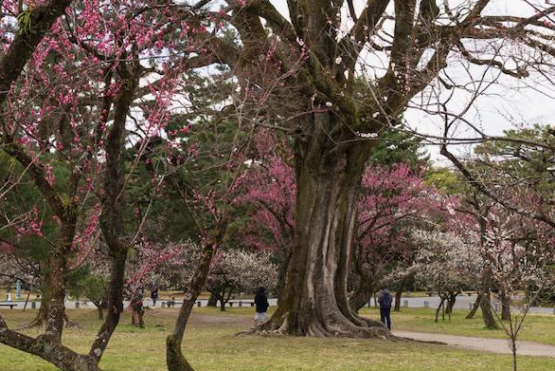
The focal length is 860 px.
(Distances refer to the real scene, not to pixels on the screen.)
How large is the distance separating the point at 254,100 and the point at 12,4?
594 cm

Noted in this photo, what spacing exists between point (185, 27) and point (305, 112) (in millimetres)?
4299

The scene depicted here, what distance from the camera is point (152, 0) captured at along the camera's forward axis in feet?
41.7

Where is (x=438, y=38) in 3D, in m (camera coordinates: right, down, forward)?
(2.55, -2.33, 13.90)

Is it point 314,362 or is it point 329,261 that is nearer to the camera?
point 314,362

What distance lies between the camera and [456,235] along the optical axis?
34.3 m

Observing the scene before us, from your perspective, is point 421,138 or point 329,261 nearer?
point 421,138

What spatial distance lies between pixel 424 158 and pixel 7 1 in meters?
40.3

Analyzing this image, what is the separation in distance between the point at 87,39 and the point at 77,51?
48 centimetres

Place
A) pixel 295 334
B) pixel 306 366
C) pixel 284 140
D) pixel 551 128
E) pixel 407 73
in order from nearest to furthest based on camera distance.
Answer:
1. pixel 551 128
2. pixel 407 73
3. pixel 306 366
4. pixel 295 334
5. pixel 284 140

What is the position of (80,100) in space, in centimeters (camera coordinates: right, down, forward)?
(-286, -123, 1224)

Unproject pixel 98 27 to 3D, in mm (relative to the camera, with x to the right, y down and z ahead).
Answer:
(-2298, -2035, 10909)

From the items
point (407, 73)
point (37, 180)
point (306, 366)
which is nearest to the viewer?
point (37, 180)

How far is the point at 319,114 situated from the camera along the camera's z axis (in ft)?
73.9

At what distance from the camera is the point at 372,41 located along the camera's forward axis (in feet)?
59.5

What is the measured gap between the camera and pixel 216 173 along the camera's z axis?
107 ft

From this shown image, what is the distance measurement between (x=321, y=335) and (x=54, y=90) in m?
14.1

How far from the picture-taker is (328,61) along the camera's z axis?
67.5 ft

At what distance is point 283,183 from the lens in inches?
1288

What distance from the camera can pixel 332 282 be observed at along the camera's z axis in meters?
23.2

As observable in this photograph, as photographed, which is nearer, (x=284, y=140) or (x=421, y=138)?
(x=421, y=138)

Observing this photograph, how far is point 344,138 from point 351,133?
2.58 ft

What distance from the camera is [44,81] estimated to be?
9995mm
